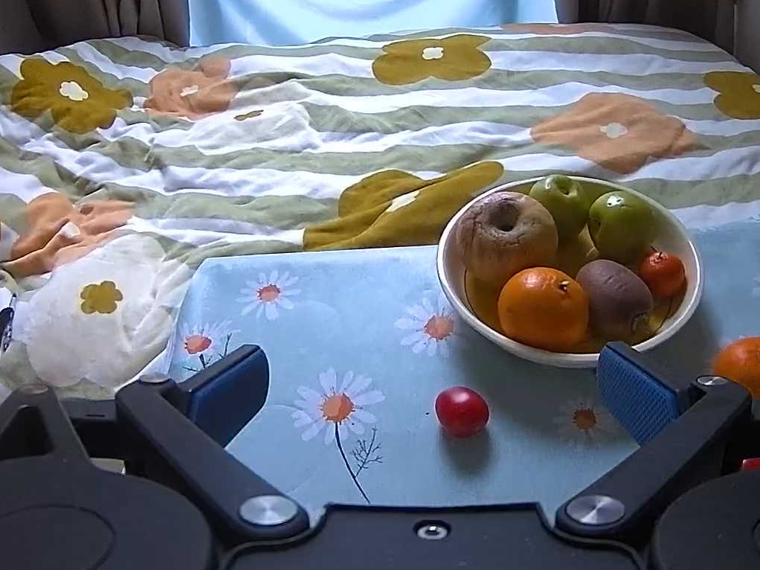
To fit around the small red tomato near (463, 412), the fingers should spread 1.2 in.
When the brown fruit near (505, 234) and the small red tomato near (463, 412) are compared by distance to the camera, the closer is the small red tomato.
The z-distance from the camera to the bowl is 16.3 in.
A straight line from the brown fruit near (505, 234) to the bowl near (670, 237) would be 5.7 in long.
